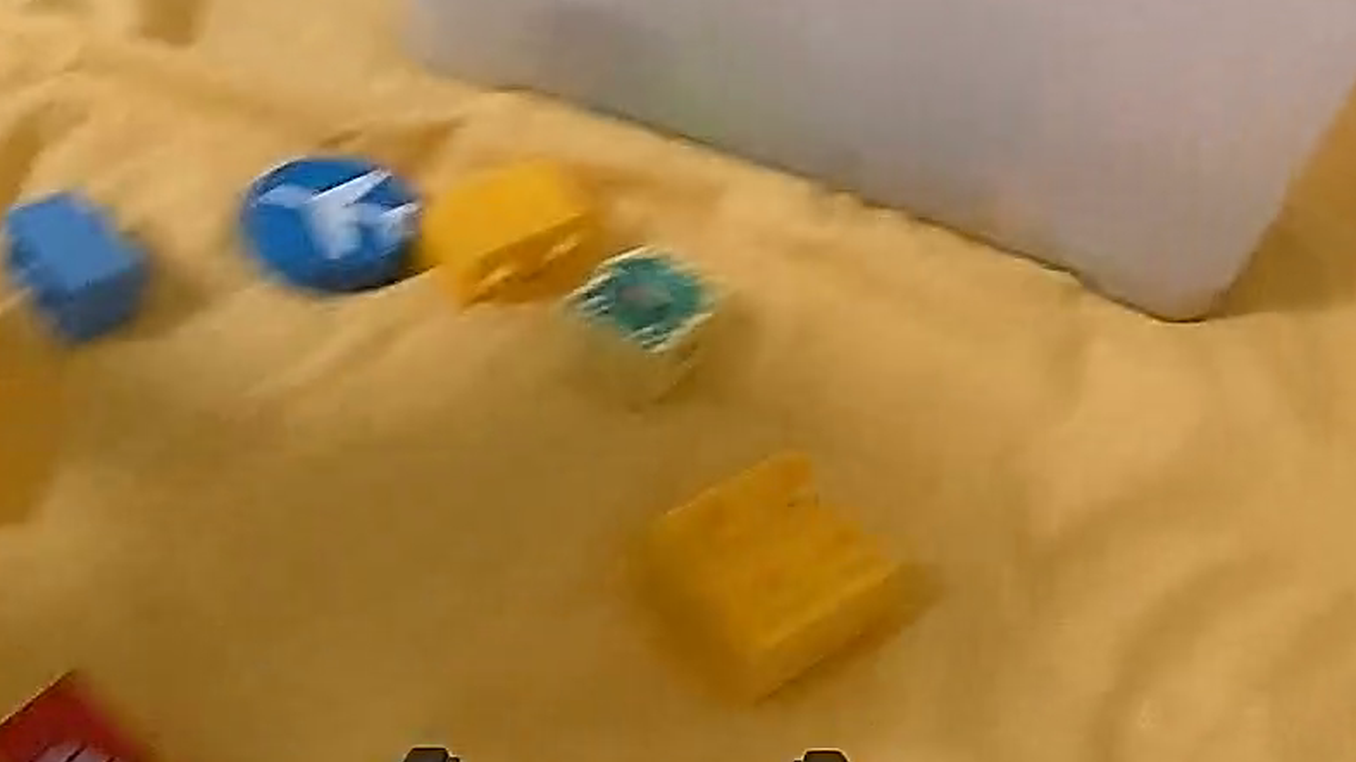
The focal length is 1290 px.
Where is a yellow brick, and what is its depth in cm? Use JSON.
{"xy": [762, 569], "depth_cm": 21.6}
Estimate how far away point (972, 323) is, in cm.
28.7
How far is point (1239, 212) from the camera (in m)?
0.288
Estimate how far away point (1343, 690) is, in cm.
23.3
